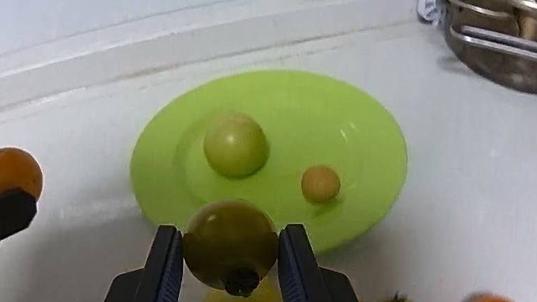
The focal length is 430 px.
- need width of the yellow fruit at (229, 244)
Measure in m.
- 0.026 m
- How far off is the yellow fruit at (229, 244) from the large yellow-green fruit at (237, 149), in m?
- 0.201 m
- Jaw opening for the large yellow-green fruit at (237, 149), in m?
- 0.048 m
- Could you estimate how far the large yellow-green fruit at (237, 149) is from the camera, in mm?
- 315 mm
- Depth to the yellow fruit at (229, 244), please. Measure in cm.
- 11.4 cm
